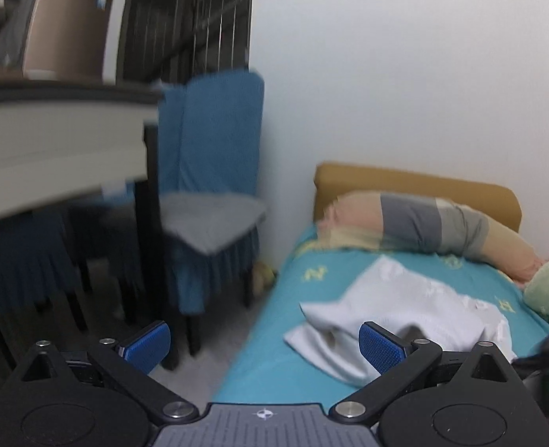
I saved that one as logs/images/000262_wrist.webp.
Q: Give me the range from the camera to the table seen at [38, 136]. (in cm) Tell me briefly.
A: I'd estimate 32.1cm.
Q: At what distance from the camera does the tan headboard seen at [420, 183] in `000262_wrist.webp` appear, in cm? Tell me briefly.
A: Around 92.0cm.
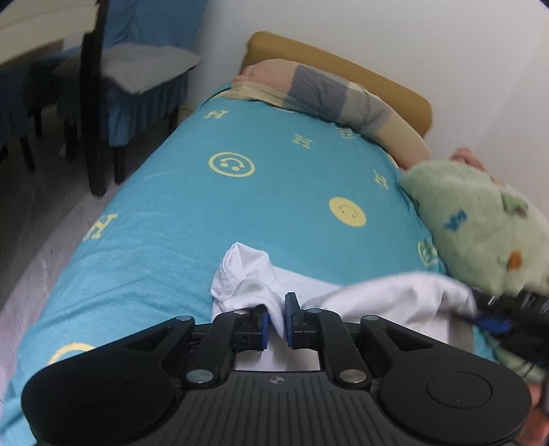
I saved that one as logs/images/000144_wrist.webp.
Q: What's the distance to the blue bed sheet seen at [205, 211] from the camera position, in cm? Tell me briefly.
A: Around 31.8cm.
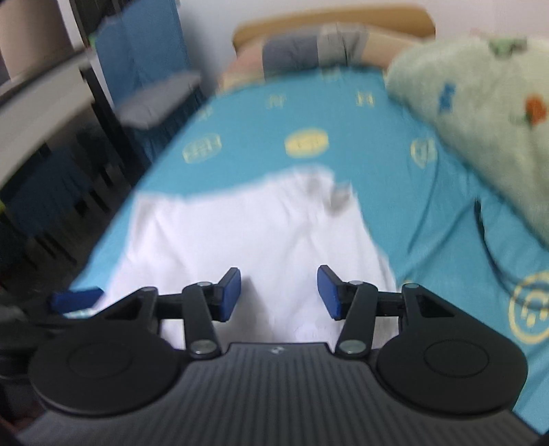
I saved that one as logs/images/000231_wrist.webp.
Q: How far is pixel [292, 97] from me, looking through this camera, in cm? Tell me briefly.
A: 52.2cm, roughly.
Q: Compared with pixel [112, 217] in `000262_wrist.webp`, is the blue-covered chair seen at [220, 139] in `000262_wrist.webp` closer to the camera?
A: No.
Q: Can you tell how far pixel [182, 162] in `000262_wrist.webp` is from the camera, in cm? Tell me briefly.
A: 112.3cm or so.
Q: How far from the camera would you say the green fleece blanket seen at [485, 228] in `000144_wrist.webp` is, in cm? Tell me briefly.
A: Depth: 37.9cm.
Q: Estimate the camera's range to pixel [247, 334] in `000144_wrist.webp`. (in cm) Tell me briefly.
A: About 9.6cm.
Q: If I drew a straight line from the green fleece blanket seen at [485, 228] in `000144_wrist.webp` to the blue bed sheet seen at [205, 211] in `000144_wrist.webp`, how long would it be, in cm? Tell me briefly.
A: 50.0cm or so.
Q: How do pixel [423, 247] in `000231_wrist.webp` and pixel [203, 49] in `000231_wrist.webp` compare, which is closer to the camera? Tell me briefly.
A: Looks like pixel [423, 247] in `000231_wrist.webp`.
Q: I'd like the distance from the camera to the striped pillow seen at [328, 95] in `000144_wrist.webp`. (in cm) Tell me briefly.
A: 65.5cm, roughly.
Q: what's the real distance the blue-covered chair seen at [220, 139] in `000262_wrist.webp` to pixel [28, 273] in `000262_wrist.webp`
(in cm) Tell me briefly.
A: Looks like 79.8cm.
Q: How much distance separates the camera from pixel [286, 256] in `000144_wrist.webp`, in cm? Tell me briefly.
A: Its depth is about 30.8cm.
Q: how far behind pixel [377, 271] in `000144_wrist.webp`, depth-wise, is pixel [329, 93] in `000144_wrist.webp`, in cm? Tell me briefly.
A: Roughly 31.2cm farther from the camera.
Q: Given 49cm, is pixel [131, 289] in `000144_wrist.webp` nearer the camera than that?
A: Yes.
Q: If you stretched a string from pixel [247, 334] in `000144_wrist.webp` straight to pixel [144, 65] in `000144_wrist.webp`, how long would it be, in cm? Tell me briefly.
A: I get 82.8cm.
